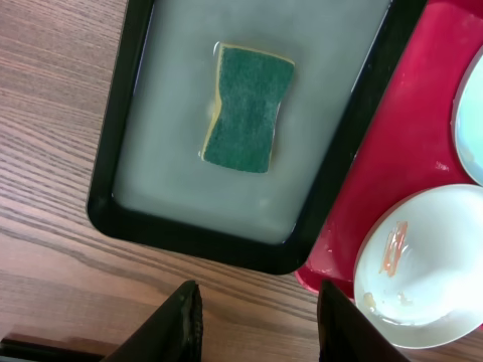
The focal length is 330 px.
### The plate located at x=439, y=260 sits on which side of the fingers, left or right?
Looks like right.

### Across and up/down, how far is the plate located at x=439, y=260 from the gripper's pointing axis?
You'd move 19.2 centimeters to the right and 15.7 centimeters down.

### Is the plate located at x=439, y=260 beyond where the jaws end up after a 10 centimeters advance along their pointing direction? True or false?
True.

